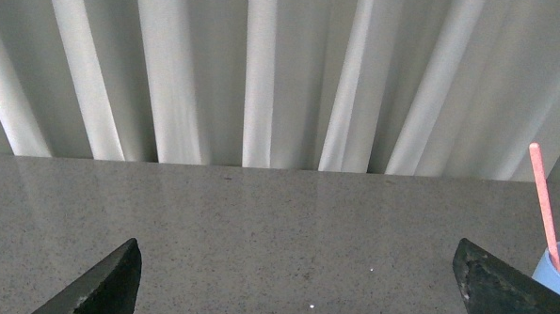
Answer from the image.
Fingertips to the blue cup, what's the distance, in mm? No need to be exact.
359 mm
